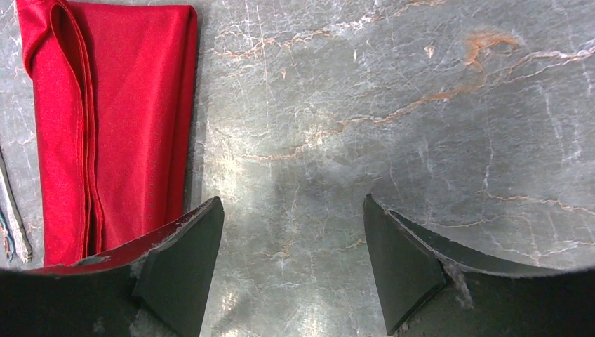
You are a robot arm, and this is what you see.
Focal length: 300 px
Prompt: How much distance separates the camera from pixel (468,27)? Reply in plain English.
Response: From where the picture was taken, pixel (468,27) is about 4.9 inches away.

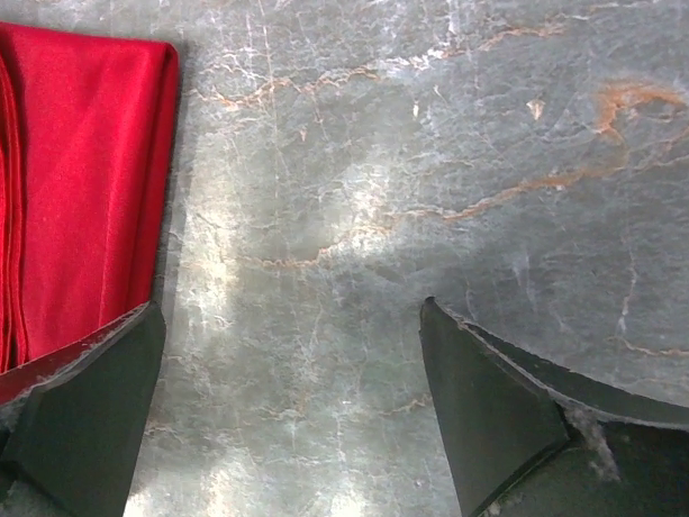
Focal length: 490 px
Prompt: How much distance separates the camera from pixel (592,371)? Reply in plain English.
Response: From where the picture was taken, pixel (592,371) is about 5.5 inches away.

